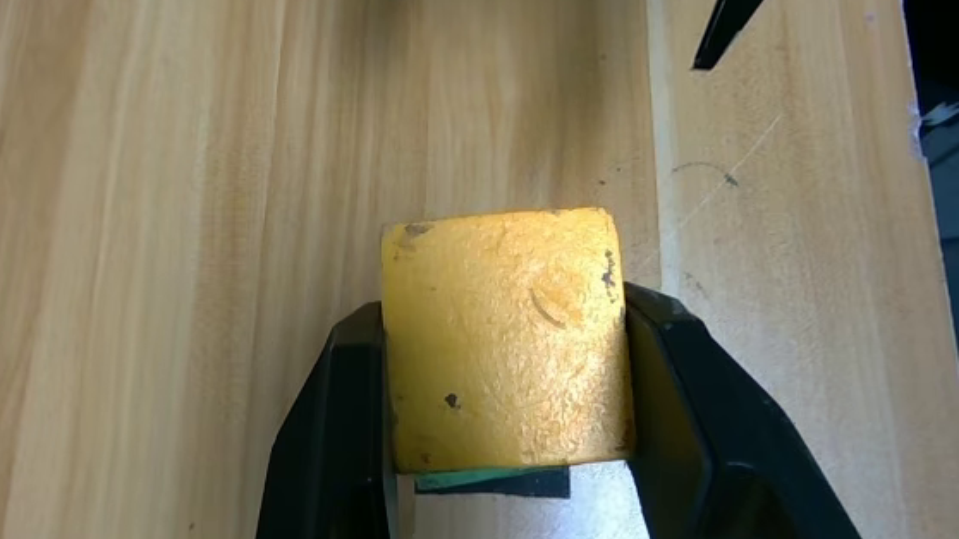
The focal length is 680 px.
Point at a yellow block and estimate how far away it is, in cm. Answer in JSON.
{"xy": [502, 304], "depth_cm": 11.1}
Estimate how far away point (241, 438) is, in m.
0.223
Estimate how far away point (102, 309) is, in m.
0.235
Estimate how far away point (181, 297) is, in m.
0.235
